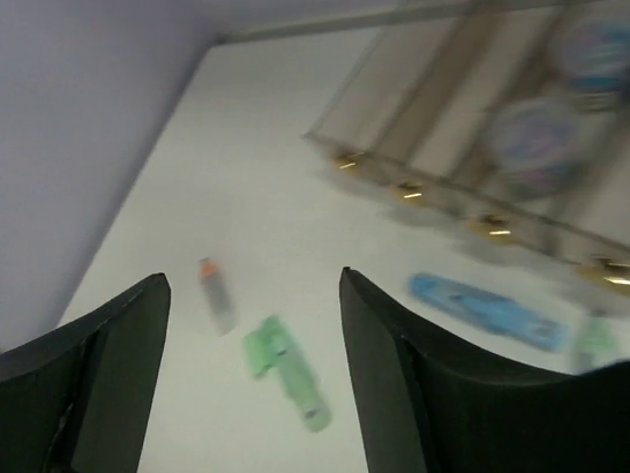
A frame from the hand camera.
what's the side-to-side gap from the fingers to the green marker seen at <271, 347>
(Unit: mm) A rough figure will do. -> Right by 8 millimeters.
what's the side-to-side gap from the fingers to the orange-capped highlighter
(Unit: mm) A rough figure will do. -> Left by 64 millimeters.
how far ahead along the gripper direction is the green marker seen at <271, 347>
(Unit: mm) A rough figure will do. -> 109 millimeters.
